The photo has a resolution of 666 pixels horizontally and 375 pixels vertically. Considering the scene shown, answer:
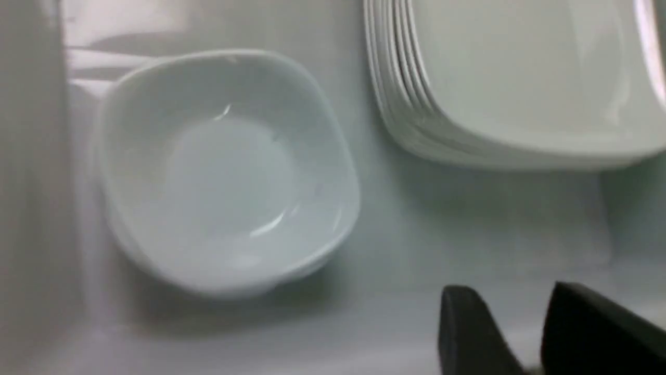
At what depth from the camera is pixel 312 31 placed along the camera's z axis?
0.364 meters

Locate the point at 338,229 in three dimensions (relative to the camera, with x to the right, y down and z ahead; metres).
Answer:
(-0.002, 0.019, 0.262)

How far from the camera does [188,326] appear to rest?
0.302m

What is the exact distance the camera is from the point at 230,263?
9.61 inches

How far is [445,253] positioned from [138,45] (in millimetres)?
270

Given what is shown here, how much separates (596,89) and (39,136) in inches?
15.77

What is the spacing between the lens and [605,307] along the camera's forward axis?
0.097m

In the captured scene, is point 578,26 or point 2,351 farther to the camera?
point 578,26

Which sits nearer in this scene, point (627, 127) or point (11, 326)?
point (11, 326)

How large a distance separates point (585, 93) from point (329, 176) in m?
0.241

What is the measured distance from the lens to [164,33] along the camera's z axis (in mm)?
320

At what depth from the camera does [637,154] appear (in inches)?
14.72

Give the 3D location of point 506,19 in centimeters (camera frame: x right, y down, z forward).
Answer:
(12.8, -13.8, 37.2)

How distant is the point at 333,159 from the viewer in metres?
0.270

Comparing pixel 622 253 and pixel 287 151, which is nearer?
pixel 287 151

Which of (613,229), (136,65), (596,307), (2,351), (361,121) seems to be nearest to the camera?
(596,307)

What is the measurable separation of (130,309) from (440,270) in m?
0.224

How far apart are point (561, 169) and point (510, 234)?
71mm

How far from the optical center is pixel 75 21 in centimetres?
30.2

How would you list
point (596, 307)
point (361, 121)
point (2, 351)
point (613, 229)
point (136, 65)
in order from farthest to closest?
point (613, 229)
point (361, 121)
point (136, 65)
point (2, 351)
point (596, 307)

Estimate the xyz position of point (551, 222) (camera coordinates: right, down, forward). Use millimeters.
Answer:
(187, 23, 426)

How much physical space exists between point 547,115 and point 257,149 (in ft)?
0.739

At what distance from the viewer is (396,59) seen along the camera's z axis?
30.1 centimetres
